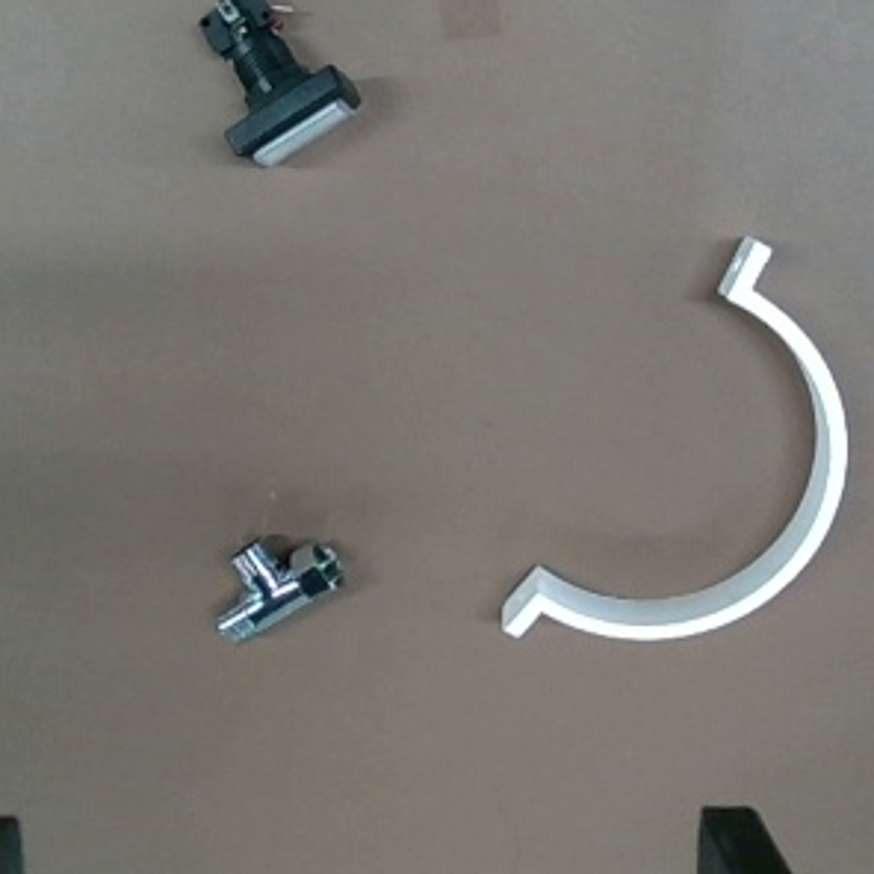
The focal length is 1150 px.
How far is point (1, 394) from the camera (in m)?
0.504
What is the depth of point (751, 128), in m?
0.458
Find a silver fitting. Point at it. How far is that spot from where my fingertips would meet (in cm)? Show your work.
Where the fingertips would meet: at (368, 838), depth ~ 16.4 cm
Silver fitting: at (276, 592), depth ~ 50.0 cm
Ahead = object depth - fingertip depth = 50.0 - 16.4 = 33.6 cm
Right of the fingertips ~ -6.1 cm
Down from the fingertips ~ 1.9 cm
Total distance = sqrt(ahead**2 + right**2 + down**2) = sqrt(33.6**2 + (-6.1)**2 + 1.9**2) = 34.2 cm
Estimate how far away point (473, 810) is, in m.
0.537
